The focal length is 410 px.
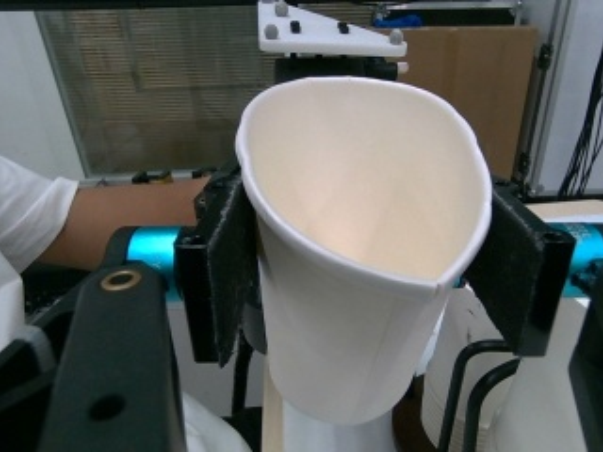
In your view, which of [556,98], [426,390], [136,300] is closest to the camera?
[136,300]

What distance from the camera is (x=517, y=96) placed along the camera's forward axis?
71.34 inches

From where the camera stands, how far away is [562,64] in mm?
1717

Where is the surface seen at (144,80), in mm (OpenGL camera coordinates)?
(-938, 874, -2495)

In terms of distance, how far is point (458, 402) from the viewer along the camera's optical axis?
9.21 inches

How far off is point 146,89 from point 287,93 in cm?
270.5

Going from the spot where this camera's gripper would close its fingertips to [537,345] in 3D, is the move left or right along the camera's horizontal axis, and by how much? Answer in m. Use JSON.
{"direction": "right", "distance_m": 0.034}

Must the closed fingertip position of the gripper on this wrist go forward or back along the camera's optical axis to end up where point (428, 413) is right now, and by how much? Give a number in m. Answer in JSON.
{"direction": "forward", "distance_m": 0.169}

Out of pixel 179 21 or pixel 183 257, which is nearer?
pixel 183 257

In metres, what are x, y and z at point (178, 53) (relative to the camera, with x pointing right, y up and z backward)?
(-0.725, 1.018, -2.448)

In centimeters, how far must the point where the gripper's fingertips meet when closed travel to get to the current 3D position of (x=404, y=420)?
24.5

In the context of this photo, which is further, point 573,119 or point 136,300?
point 573,119

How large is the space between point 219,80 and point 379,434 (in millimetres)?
2534

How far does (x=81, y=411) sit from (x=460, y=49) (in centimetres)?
198.7

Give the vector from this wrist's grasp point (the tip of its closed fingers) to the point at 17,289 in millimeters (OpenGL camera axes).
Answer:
(-232, -42, -212)

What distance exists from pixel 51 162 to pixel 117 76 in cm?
68.3

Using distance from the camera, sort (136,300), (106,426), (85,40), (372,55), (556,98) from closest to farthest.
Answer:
(106,426), (136,300), (372,55), (556,98), (85,40)

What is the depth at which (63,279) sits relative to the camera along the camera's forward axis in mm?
445

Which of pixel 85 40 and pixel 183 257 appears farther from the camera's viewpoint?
pixel 85 40

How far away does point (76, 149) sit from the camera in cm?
259.5

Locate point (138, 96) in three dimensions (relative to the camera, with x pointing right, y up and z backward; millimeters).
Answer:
(-984, 782, -2529)

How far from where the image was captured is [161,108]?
101.39 inches

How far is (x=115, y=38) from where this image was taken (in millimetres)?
2379

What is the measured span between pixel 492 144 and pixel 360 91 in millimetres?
2041

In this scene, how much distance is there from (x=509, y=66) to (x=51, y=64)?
242.2 centimetres

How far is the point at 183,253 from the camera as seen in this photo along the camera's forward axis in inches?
2.90

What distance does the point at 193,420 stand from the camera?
34.6cm
